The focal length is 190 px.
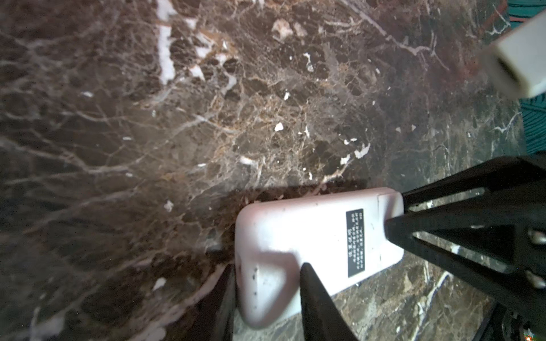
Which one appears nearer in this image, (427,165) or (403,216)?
(403,216)

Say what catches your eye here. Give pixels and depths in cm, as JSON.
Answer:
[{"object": "dark label", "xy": [355, 243], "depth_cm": 11.8}]

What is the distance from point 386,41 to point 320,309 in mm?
213

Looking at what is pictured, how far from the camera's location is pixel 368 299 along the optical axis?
0.488 ft

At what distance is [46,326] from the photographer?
67mm

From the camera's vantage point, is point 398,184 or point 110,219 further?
point 398,184

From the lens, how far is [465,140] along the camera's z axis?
0.848 ft

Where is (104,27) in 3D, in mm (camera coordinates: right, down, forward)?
(-67, -53, 79)

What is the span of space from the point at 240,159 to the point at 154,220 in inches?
1.87

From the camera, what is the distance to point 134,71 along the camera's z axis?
0.273 feet

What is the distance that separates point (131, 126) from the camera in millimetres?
82

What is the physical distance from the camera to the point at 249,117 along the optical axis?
0.108m

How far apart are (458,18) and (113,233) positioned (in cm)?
44.1

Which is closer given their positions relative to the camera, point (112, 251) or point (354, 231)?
point (112, 251)

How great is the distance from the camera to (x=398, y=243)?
0.431 ft

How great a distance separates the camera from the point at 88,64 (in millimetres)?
76

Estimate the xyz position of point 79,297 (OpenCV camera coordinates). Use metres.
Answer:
(-0.070, 0.047, 0.072)
